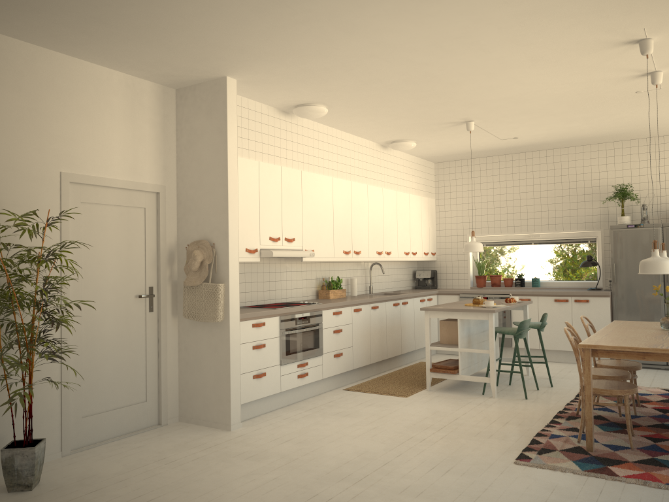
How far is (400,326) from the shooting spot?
742cm

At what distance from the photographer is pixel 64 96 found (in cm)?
422

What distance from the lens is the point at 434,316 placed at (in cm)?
601

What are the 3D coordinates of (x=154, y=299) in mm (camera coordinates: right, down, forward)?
(-1515, 440, 4876)

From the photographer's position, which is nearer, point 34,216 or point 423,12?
point 423,12

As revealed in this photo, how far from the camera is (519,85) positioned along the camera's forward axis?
5.19 meters

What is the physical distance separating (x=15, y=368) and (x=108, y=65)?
7.64 ft

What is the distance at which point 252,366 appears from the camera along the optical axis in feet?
16.4

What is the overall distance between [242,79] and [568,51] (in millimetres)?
2586

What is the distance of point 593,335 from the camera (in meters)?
4.38

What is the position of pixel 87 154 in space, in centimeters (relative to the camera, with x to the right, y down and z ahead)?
(-186, -69, 436)

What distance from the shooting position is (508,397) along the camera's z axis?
5666 millimetres

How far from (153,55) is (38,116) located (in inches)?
36.0

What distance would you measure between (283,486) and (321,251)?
3.19m

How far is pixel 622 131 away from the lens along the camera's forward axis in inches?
279

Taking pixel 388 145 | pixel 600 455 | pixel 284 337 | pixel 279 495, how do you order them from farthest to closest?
pixel 388 145, pixel 284 337, pixel 600 455, pixel 279 495

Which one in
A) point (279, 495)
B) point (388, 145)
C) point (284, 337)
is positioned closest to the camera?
point (279, 495)

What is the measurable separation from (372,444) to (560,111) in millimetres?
4002

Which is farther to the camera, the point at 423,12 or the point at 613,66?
the point at 613,66

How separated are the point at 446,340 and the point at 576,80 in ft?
9.20

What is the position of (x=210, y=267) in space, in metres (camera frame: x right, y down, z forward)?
(-1.04, 0.17, 4.84)

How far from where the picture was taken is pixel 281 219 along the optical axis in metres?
5.78

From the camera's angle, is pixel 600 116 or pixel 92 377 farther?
pixel 600 116
